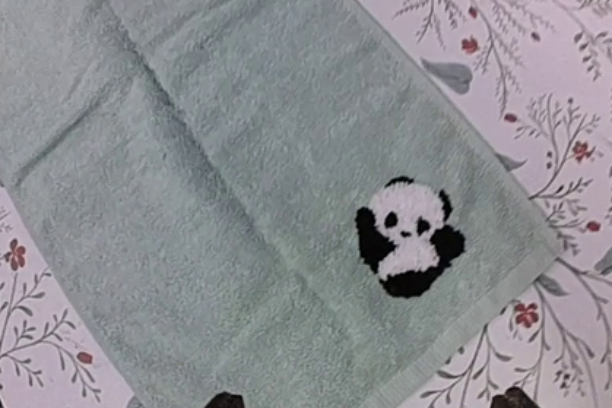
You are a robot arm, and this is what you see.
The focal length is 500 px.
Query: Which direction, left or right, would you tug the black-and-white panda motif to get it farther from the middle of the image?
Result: right
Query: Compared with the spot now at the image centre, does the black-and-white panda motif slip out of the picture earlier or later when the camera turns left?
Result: earlier
